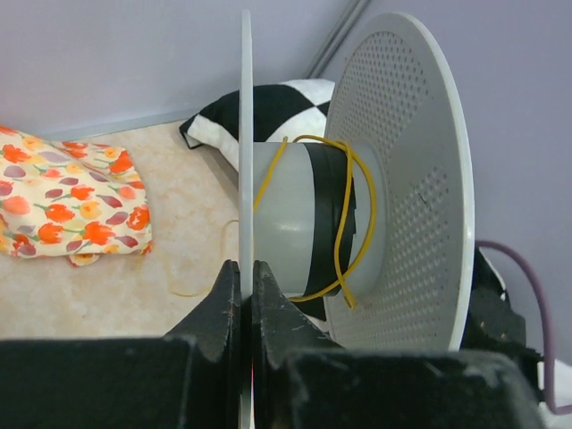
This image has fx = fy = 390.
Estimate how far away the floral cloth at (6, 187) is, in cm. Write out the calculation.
Physical size ~ 18.0 cm
Edge pixels: (5, 127), (8, 254)
Size in pixels = sqrt((8 - 5)**2 + (254 - 127)**2) = 127 px
Depth = focal length * physical size / size in pixels = 390 * 18.0 / 127 = 55.3 cm
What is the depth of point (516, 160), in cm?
70.7
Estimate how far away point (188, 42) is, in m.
0.695
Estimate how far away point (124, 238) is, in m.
0.581
